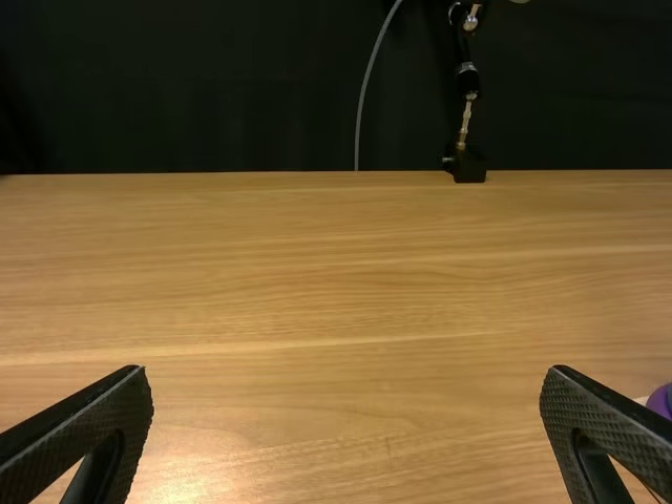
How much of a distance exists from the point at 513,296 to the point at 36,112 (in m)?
0.67

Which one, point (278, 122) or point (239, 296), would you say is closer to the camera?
point (239, 296)

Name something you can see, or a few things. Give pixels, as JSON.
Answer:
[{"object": "purple ring", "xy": [658, 400]}]

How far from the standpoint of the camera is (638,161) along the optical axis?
0.75 metres

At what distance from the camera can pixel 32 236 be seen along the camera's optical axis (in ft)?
1.40

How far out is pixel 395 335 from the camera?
0.33 m

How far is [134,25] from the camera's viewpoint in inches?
21.33

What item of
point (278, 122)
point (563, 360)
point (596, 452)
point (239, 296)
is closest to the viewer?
point (596, 452)

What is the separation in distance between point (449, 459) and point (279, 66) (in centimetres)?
54.1

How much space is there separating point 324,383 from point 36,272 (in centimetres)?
29.5

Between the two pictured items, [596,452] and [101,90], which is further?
[101,90]

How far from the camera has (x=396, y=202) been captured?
53.1 centimetres

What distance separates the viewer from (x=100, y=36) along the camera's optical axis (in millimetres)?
544

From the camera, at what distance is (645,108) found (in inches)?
27.59

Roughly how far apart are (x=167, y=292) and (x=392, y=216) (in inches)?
10.45

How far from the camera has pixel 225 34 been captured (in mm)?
559

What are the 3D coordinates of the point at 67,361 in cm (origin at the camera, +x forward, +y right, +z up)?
(29.0, -19.4, -8.0)

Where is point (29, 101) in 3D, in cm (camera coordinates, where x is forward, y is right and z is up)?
(57.5, -43.8, 21.1)
